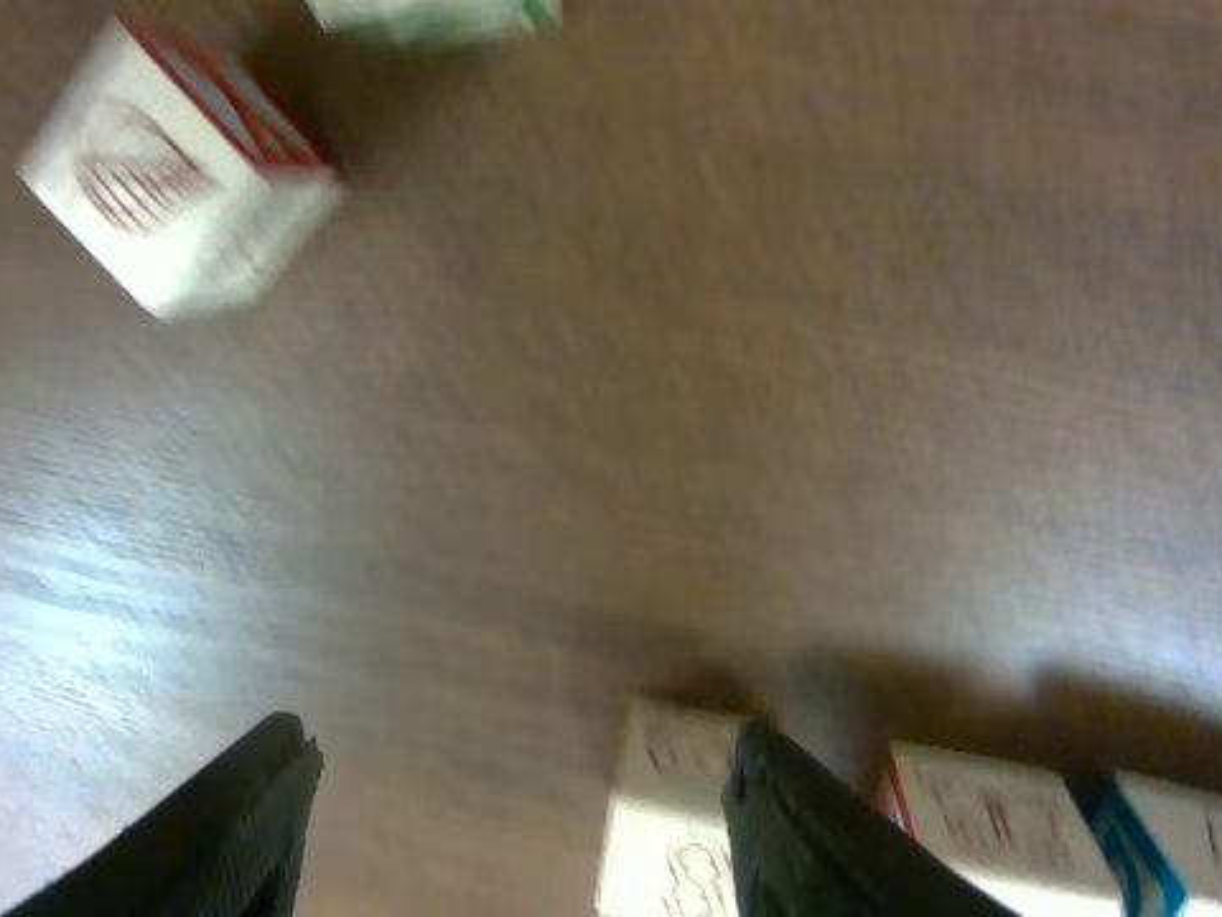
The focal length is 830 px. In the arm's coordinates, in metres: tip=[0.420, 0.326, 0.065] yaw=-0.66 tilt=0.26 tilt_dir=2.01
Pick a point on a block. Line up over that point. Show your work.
Block: pixel (174, 169)
Where the gripper would land: (599, 530)
Gap right in the image ~ -0.061 m
Gap up in the image ~ 0.065 m
Image right, in the arm's axes = (cos(yaw), sin(yaw)) = (cos(-0.66), sin(-0.66)) = (0.790, -0.613)
Image up, in the arm's axes = (-sin(yaw), cos(yaw)) = (0.613, 0.790)
Move = gap right * image right + gap up * image up = -0.061 * (0.790, -0.613) + 0.065 * (0.613, 0.790) = (-0.008, 0.089) m
Target = tip + move = (0.420, 0.326) + (-0.008, 0.089) = (0.412, 0.415) m
Length of the move = sqrt((-0.008)**2 + 0.089**2) = 0.089 m
Lined up already (within 0.02 m)? 0.089 >= 0.02, so no
